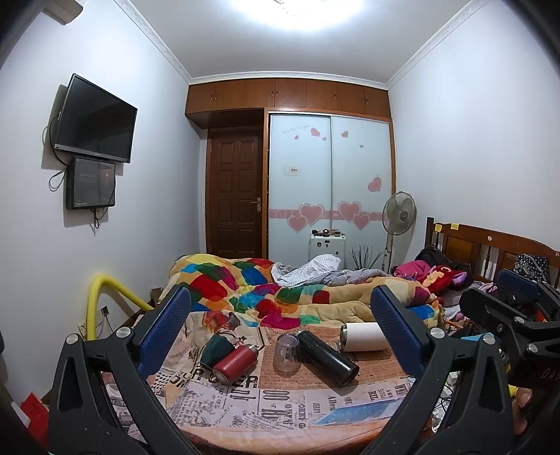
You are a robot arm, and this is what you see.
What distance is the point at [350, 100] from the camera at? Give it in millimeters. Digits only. 2229
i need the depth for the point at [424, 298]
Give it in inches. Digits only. 32.2
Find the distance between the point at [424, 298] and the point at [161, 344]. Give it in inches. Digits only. 42.8
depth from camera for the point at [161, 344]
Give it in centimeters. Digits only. 7.5
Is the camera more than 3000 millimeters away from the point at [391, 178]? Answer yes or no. no
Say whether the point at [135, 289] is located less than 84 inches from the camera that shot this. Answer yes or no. yes
